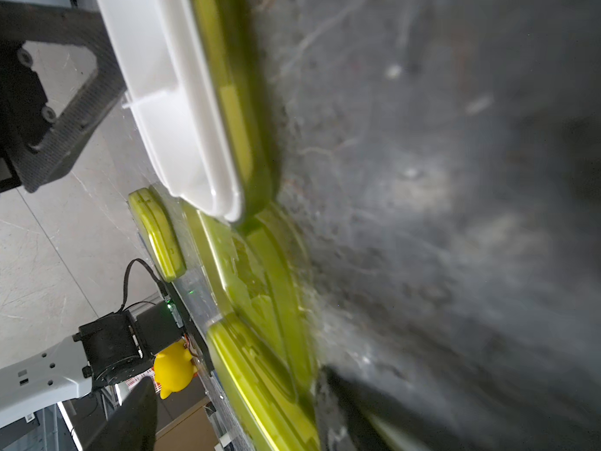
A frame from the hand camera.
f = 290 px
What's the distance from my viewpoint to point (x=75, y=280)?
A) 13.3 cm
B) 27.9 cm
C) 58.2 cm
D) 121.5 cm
C
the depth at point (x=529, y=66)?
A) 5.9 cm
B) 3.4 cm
B
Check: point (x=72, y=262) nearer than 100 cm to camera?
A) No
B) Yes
B
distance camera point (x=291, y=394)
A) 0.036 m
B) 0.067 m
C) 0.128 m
C
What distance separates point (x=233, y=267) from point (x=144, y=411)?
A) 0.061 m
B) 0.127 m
A
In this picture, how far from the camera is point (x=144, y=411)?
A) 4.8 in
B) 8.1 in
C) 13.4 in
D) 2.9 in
D
